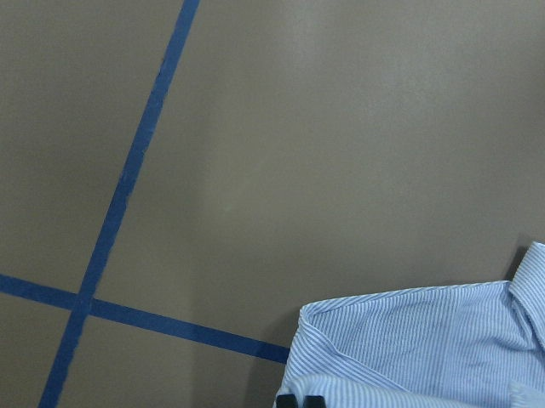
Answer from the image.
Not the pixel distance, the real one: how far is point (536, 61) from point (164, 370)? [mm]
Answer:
364
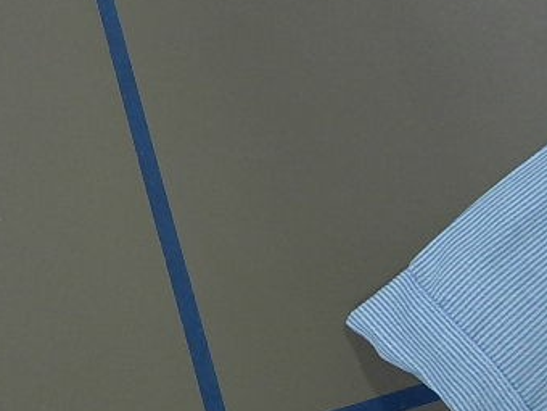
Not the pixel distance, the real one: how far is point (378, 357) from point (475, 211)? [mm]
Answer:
91
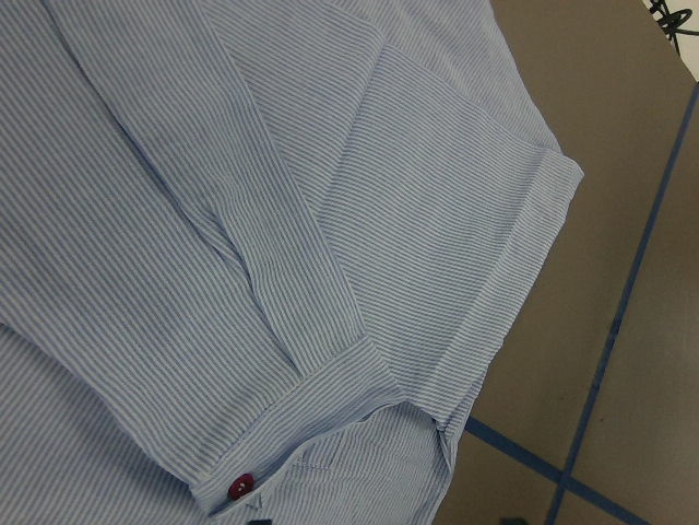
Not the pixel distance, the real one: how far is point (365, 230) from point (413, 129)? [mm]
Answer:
72
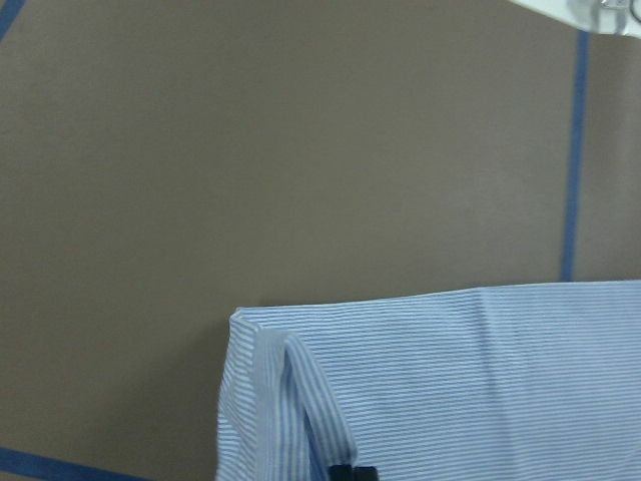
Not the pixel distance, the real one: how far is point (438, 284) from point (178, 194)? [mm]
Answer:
178
